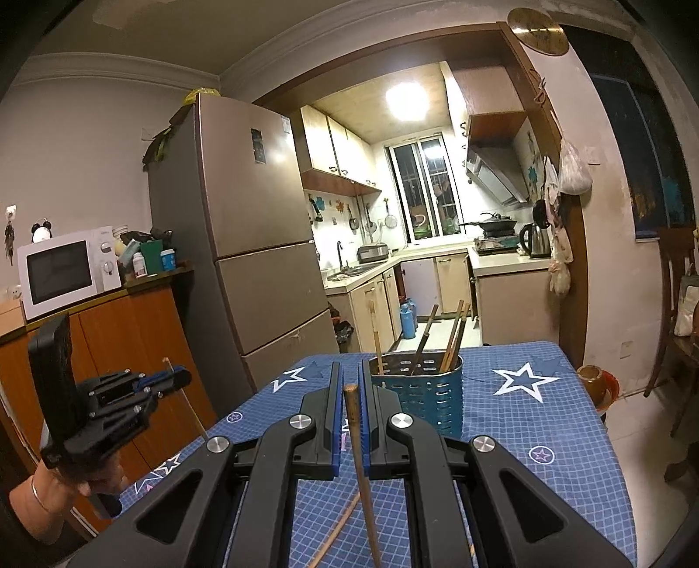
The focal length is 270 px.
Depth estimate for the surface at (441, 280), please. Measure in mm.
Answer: 2816 mm
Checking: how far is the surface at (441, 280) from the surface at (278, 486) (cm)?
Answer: 296.1 cm
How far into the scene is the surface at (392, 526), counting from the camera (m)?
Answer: 0.235 m
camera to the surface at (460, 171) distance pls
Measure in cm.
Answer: 286.7 cm
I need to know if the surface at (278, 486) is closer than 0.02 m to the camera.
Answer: No
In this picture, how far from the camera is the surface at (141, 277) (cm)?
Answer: 73.7 cm
